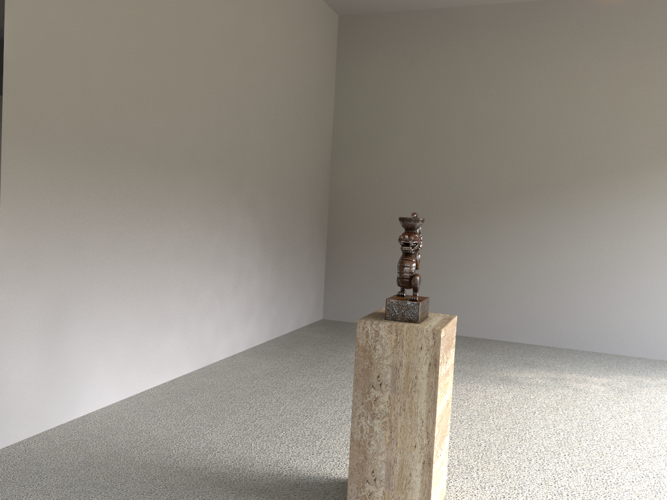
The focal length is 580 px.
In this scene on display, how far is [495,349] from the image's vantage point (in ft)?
15.8

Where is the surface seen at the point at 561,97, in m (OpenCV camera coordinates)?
(1.96, -1.26, 4.97)

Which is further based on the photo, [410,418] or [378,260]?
[378,260]

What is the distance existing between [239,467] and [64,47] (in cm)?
198

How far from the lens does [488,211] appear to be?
5.21 m

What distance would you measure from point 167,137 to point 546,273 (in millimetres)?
3425

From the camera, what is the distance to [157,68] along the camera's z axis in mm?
3182

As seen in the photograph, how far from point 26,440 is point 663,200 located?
187 inches

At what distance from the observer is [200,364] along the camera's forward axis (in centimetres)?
378

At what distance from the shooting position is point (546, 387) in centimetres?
378

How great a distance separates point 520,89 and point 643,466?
345 centimetres

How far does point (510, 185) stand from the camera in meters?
5.14

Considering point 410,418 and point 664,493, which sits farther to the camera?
point 664,493

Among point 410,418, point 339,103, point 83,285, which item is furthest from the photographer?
point 339,103

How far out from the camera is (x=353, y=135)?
5.64 meters

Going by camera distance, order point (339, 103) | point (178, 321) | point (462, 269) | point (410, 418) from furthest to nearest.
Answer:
point (339, 103), point (462, 269), point (178, 321), point (410, 418)

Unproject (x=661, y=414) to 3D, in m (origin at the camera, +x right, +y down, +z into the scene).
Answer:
(1.90, 0.98, 3.34)

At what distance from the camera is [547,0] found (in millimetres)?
4988

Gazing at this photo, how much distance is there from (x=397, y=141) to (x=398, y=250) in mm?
1040

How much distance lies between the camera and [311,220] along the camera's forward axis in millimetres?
5375

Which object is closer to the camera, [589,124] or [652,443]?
[652,443]

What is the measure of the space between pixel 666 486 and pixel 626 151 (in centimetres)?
317

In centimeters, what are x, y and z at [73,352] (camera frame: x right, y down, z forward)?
(-124, 52, 275)
